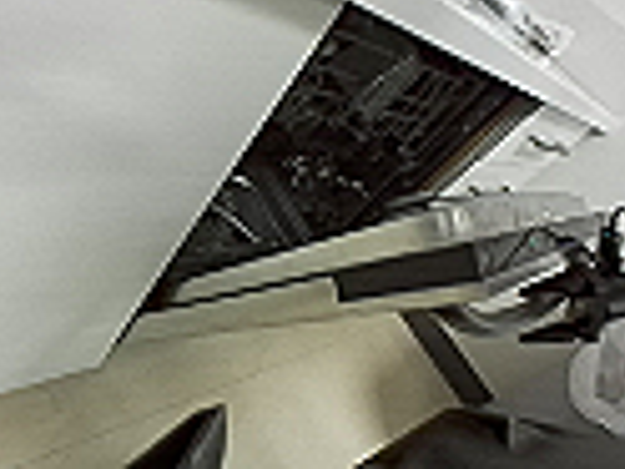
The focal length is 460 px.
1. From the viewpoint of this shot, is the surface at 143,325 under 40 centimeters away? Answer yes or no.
No.
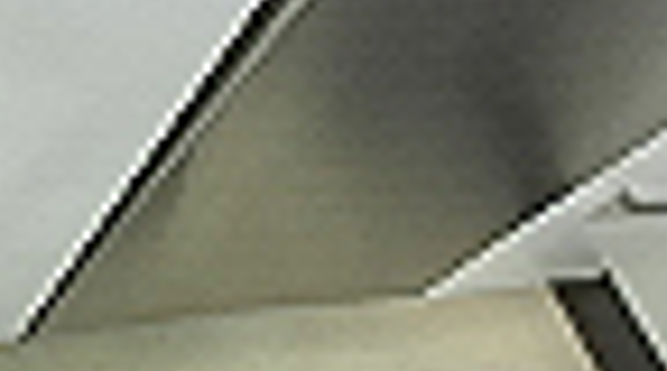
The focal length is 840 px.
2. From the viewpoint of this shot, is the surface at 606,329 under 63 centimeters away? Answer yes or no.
No.
